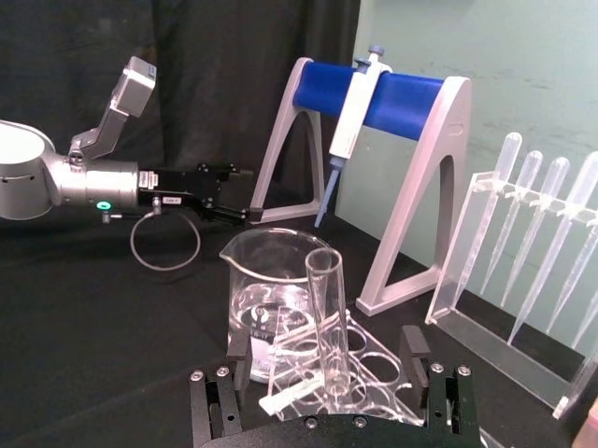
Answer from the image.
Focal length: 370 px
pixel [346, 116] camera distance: 45 cm
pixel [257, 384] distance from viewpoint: 33 cm
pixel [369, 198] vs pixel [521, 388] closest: Pixel [521, 388]
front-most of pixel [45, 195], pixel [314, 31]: Pixel [45, 195]
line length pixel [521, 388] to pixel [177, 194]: 42 cm
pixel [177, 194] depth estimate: 44 cm
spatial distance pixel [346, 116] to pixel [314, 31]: 55 cm
